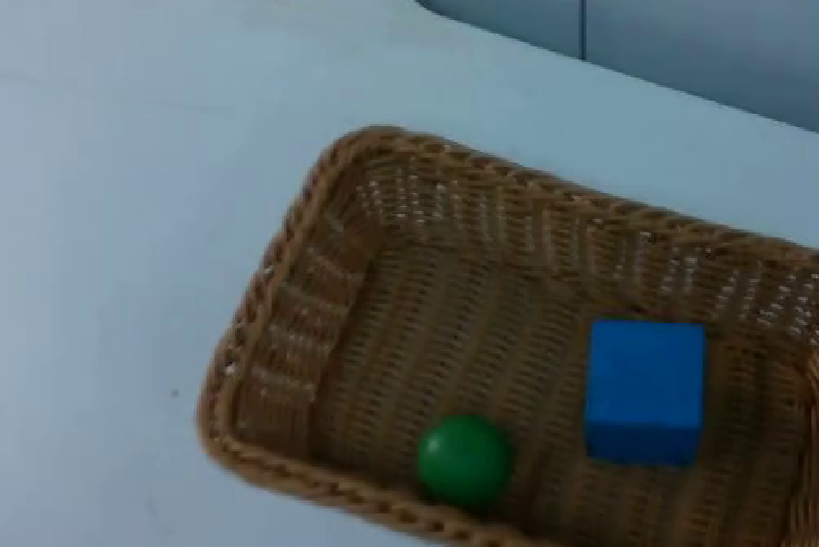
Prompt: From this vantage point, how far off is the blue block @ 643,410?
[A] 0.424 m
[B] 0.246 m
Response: A

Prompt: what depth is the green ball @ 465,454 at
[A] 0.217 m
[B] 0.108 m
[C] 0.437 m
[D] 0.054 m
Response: C

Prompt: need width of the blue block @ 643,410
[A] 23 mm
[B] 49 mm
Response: B

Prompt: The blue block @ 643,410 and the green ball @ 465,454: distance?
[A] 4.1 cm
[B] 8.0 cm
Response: B

